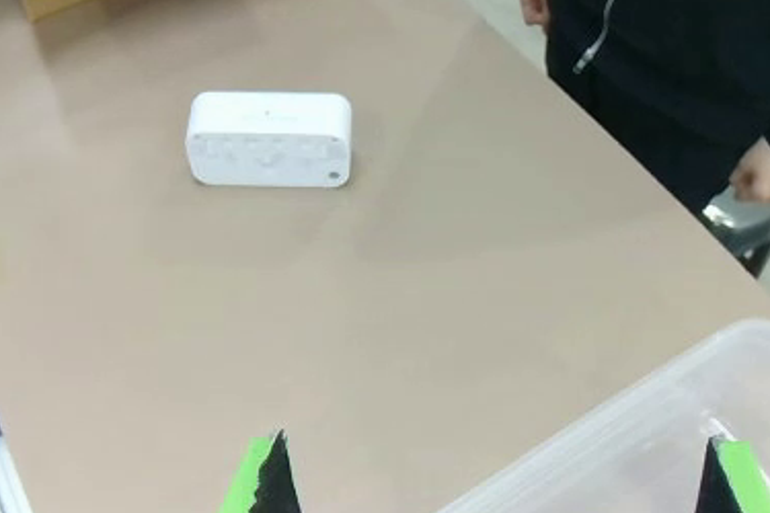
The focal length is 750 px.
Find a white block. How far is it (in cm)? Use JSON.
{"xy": [267, 140], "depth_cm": 58.1}
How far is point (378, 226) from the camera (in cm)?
61.8
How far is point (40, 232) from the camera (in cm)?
57.3
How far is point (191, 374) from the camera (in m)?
0.52
